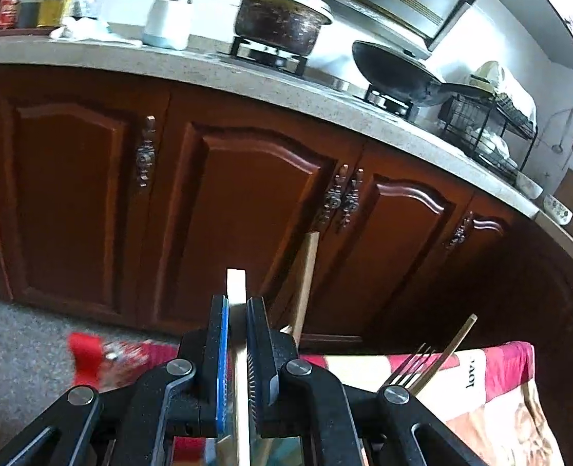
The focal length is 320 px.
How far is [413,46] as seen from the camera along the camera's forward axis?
1.001 meters

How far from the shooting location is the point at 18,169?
0.480m

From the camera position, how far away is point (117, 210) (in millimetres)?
595

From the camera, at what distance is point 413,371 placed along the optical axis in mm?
381

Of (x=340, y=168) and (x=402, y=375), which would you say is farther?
(x=340, y=168)

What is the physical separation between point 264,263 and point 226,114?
1.197ft

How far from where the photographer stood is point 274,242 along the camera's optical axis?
72.4 centimetres

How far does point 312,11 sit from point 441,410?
803 millimetres

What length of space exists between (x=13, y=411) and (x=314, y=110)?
1.000m

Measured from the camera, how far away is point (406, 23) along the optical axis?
0.927m

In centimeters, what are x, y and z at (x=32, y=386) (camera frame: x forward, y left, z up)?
(56.3, 65.4, -42.0)

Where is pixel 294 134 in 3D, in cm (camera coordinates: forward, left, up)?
(58.6, -1.9, 18.6)

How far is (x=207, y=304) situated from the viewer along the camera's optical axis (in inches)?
31.43

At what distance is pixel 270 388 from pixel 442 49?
1404mm

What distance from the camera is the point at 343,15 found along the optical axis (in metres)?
0.924

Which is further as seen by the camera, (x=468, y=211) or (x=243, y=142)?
(x=468, y=211)

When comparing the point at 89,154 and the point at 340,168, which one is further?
the point at 340,168

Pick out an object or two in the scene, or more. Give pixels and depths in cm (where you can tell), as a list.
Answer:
- stone counter [147,56]: 42.7 cm
- fork [406,369]: 37.8 cm
- pale wooden chopstick [240,415]
- pot [283,17]: 59.0 cm
